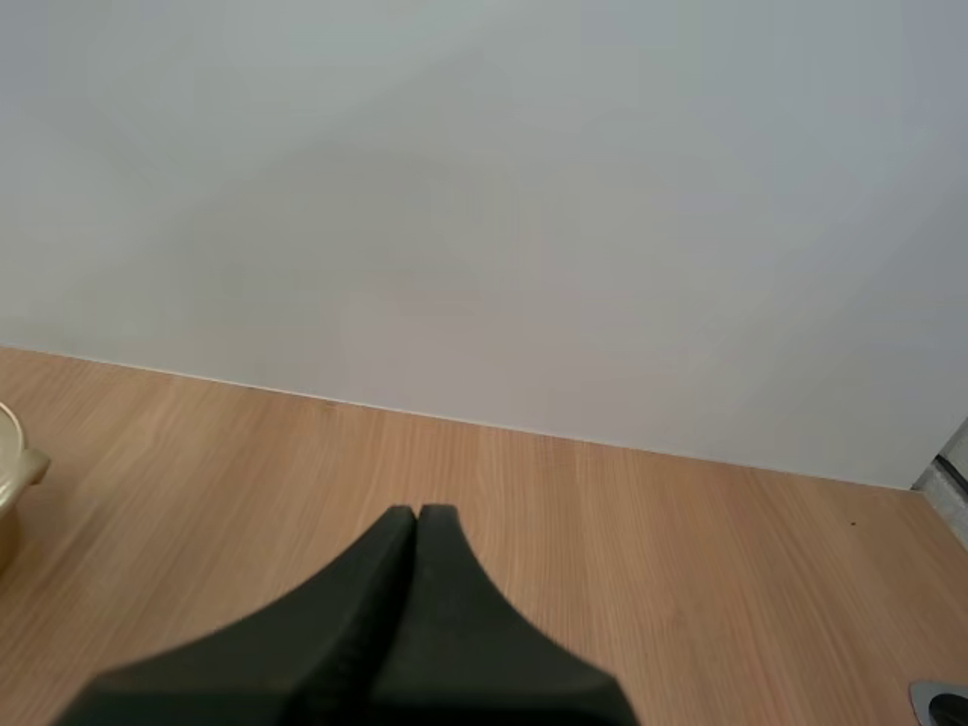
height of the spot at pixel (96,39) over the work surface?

About 255 millimetres

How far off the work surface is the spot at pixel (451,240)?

About 165 millimetres

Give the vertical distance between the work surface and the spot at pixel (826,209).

About 234 millimetres

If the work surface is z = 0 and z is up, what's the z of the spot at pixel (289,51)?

About 269 millimetres

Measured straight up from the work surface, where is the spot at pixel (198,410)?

About 0 millimetres

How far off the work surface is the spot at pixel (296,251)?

About 135 millimetres

